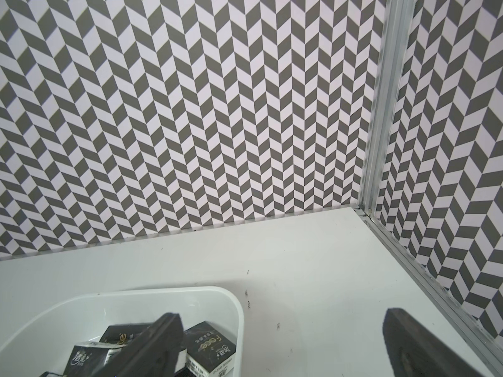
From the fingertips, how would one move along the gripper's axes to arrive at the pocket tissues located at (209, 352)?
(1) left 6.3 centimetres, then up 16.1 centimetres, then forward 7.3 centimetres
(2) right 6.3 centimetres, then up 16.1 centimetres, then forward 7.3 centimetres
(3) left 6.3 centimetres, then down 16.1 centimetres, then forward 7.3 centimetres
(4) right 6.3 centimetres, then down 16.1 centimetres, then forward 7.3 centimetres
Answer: (3) left 6.3 centimetres, then down 16.1 centimetres, then forward 7.3 centimetres
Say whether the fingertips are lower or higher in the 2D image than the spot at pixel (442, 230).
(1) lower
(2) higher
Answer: (1) lower
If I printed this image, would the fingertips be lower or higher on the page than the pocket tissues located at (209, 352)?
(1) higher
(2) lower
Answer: (1) higher
